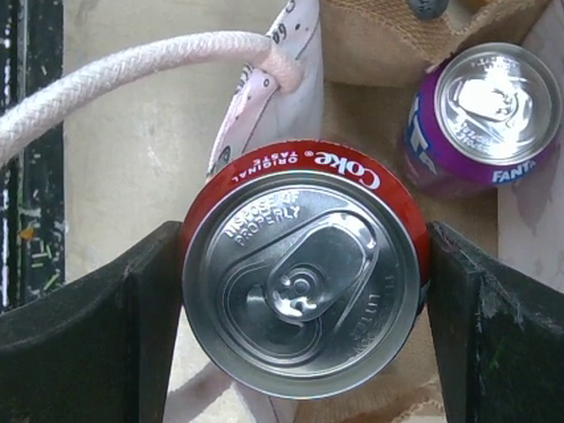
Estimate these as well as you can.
The real width of the red aluminium cola can seen at x=307, y=241 is roughly 5.6 cm.
Out of the purple-sided can seen at x=487, y=113 and the red aluminium cola can seen at x=307, y=241, the one further from the camera is the purple-sided can.
